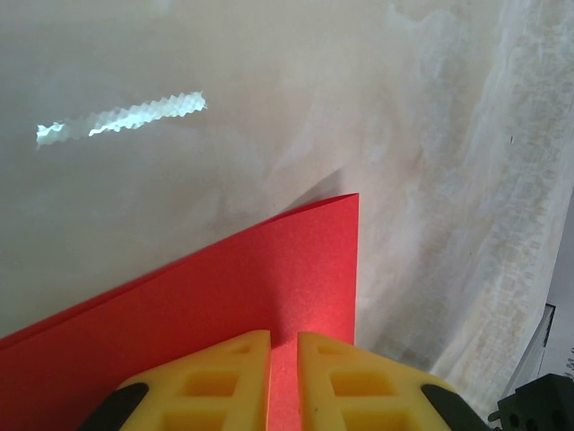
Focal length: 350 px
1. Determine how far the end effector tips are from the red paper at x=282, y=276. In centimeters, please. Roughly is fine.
Roughly 2 centimeters.
